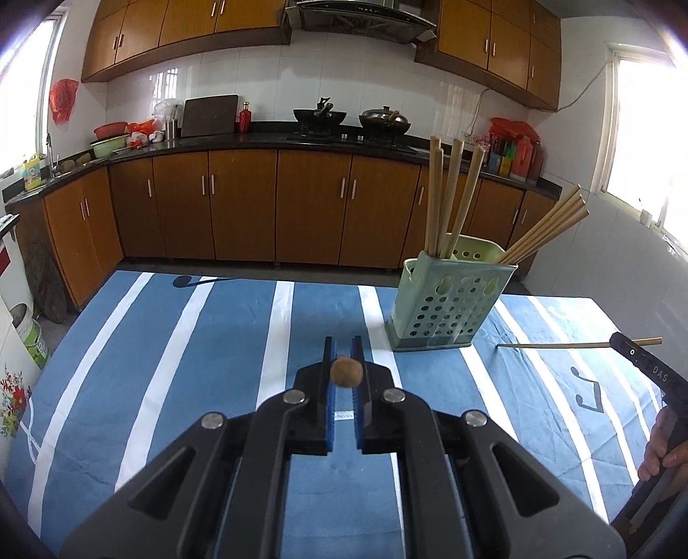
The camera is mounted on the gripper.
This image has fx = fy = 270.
Operator: Can you estimate how wide the chopstick near (346, 371) actually is?
Robot: 0.011 m
Operator: Checking: how far is the blue striped cloth near (215, 343) from my camera right now?
Robot: 0.304 m
Operator: For this image, determine the depth of the green perforated holder near (449, 300).
Robot: 0.295 m
